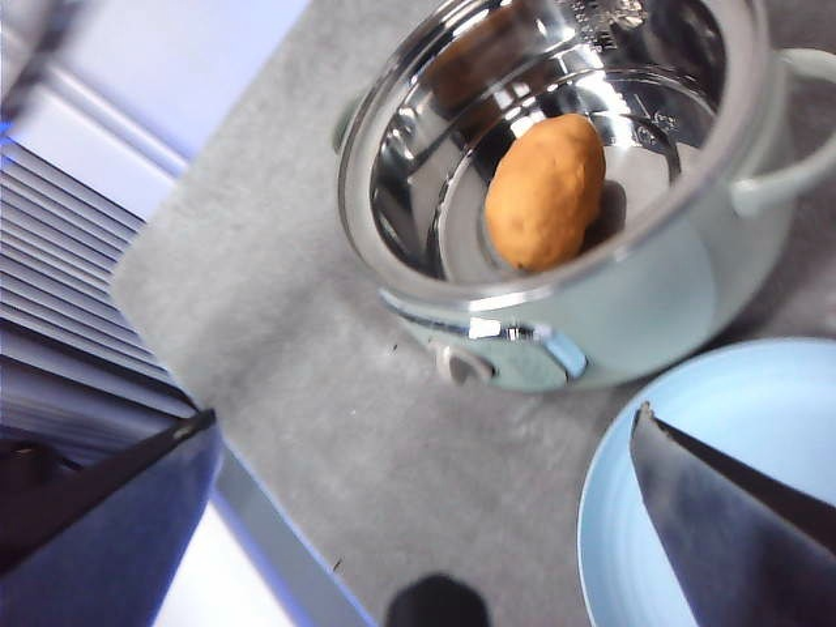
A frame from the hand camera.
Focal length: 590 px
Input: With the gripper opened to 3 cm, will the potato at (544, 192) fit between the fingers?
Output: No
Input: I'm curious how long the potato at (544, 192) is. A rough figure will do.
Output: Around 9 cm
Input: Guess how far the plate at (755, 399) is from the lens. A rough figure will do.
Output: Around 31 cm
